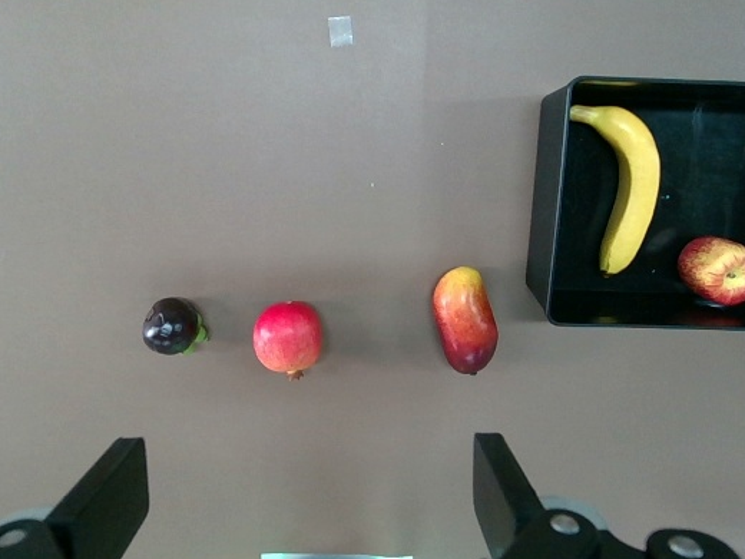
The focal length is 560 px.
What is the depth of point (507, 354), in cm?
66.4
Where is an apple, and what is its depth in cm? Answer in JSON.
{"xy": [718, 268], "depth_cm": 57.7}
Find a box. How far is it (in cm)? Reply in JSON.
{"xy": [727, 138], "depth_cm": 61.5}
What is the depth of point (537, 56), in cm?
59.9
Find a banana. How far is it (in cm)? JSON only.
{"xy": [632, 139], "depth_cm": 57.9}
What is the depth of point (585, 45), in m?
0.597
